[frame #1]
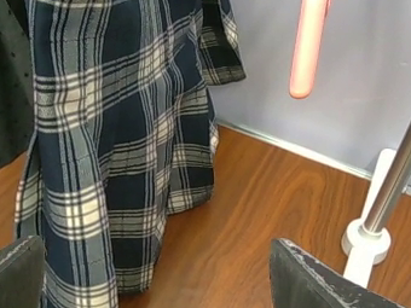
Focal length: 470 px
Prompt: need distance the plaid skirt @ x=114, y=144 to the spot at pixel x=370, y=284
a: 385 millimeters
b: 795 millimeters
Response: a

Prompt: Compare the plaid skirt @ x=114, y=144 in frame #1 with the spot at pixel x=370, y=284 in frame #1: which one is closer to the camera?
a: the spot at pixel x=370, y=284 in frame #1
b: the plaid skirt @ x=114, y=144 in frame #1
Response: b

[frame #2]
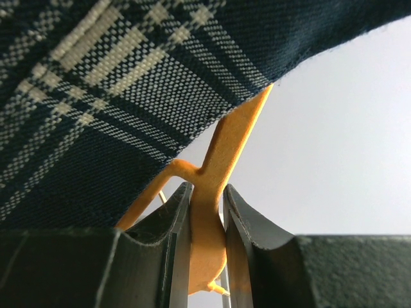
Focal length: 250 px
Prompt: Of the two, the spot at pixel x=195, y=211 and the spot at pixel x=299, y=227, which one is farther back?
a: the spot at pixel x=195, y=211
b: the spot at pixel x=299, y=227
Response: b

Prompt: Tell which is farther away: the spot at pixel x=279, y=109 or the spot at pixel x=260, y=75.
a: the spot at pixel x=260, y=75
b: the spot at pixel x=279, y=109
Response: b

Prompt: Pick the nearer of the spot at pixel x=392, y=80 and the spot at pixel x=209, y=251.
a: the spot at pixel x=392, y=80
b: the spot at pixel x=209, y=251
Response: b

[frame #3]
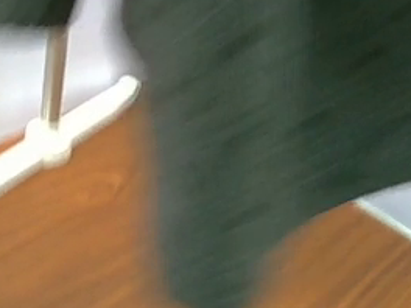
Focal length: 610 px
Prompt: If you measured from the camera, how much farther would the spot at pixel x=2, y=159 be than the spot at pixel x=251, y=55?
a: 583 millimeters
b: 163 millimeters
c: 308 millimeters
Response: a

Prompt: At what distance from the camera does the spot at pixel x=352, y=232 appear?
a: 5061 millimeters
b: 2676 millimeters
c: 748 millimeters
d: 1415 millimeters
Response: c

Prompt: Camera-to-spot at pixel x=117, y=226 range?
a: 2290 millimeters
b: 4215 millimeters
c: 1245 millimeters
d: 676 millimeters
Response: d

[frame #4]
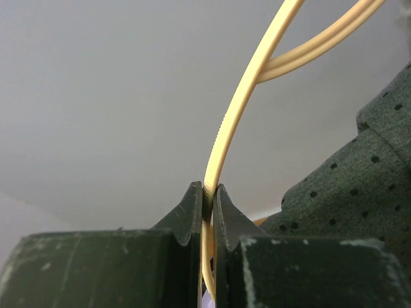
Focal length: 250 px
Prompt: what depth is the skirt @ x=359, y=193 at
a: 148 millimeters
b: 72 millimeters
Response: a

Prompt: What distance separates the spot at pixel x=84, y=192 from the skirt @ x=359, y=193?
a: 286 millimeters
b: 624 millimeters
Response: b

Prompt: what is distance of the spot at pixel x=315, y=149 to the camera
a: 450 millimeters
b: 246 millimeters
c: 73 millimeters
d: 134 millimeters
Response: a

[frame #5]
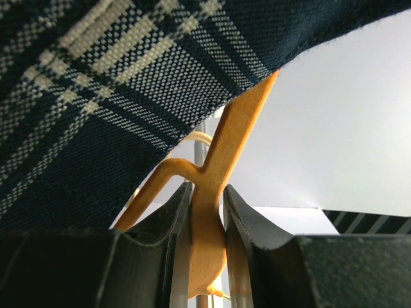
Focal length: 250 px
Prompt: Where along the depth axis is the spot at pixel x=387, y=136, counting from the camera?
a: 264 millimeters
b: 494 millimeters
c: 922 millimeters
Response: b

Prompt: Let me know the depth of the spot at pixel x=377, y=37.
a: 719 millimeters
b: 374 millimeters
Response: b

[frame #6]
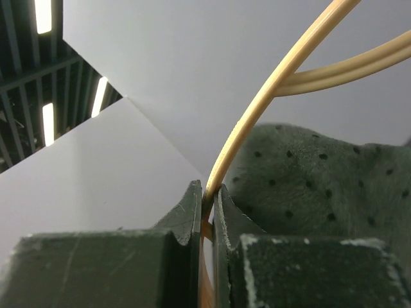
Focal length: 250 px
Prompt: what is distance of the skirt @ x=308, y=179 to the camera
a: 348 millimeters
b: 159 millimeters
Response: b

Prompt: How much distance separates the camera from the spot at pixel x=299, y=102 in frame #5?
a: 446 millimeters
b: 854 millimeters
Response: a

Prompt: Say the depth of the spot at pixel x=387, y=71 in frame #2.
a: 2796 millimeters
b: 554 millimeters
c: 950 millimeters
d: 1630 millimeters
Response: b

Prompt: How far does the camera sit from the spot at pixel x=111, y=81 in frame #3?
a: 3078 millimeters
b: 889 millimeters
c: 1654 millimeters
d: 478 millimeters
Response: b

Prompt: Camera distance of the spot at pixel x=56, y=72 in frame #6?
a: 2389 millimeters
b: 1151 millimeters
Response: a

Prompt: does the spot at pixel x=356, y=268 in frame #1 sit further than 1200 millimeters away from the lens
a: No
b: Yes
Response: a

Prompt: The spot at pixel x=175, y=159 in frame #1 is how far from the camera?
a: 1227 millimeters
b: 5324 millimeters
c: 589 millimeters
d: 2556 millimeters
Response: c

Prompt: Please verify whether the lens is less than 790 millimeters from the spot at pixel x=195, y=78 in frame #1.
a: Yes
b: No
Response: a

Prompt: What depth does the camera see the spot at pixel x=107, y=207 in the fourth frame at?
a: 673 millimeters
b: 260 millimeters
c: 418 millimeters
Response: a

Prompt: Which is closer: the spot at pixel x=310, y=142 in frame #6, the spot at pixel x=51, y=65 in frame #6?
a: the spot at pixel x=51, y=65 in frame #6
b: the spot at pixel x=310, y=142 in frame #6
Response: b

